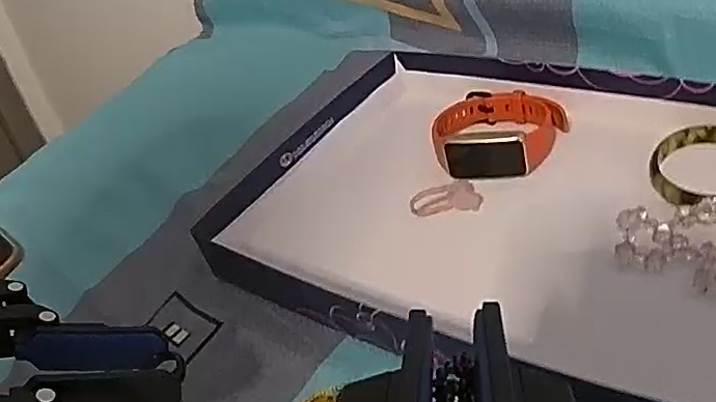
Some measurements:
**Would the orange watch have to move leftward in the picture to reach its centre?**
yes

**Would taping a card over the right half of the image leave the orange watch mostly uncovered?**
no

